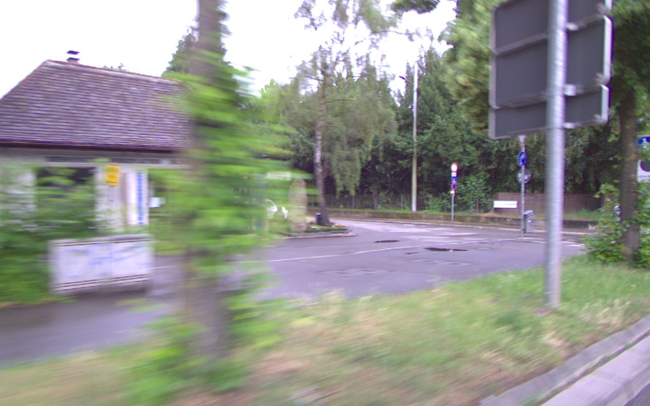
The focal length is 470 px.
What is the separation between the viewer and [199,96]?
282 cm

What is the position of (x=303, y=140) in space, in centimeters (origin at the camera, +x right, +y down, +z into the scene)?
(-188, -502, 3965)

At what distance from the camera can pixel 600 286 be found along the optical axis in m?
7.95

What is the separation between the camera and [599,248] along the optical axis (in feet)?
36.7

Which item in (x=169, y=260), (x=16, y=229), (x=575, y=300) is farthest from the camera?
(x=169, y=260)

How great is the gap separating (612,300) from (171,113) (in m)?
14.3

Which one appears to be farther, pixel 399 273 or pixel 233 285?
pixel 399 273

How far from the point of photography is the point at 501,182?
3323 cm

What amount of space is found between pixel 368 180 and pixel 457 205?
1002 cm

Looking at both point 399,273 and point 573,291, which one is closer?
point 573,291

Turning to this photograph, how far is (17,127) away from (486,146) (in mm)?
27661

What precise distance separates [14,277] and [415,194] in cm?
3130

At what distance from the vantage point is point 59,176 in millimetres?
6488

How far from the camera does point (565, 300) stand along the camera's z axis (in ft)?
22.8

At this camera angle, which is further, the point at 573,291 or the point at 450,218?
the point at 450,218

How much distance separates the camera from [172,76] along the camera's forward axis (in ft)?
8.65

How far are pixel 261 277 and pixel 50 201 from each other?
155 inches

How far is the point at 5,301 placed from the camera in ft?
18.4

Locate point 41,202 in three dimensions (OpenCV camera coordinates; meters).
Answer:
(-4.07, -0.01, 6.39)

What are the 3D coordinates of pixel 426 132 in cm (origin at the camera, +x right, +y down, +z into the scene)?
(709, -483, 3493)

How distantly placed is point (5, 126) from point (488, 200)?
91.1 feet

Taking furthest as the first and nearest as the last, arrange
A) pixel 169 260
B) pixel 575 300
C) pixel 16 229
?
pixel 169 260
pixel 575 300
pixel 16 229

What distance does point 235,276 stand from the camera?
8789mm
